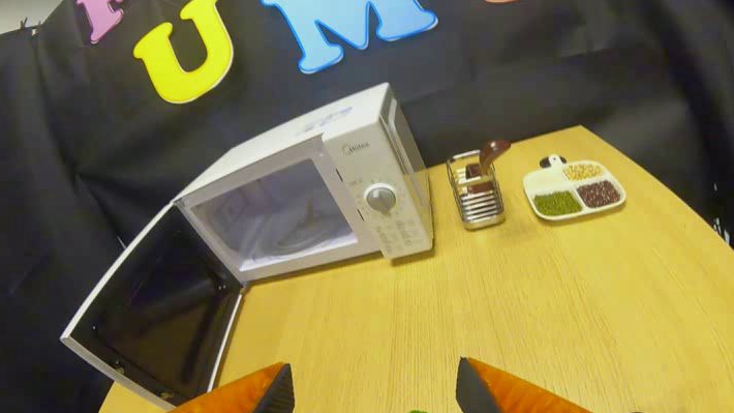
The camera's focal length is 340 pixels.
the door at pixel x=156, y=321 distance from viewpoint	0.354 m
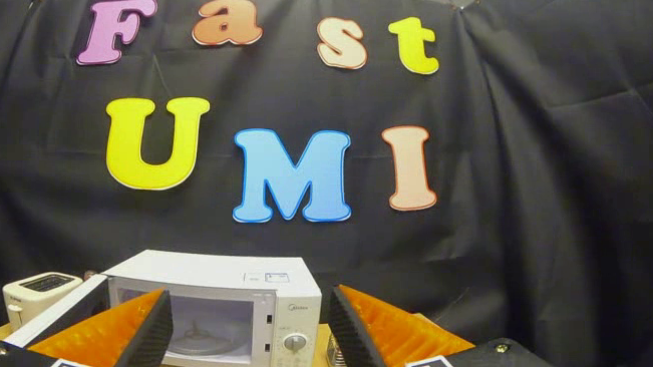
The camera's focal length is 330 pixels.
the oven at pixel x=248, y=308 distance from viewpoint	0.564 m
